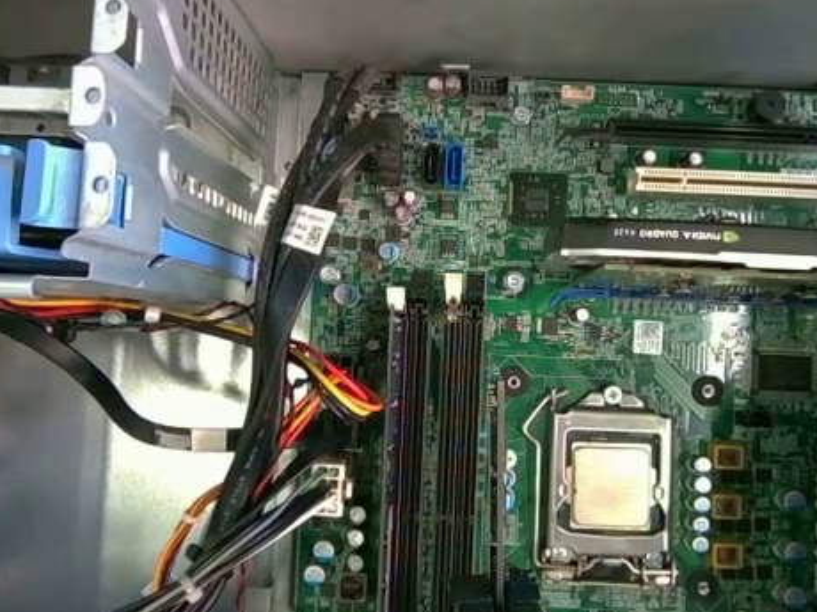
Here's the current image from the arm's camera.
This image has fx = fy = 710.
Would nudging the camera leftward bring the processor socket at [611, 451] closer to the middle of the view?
No.
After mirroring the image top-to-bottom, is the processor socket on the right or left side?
Right.
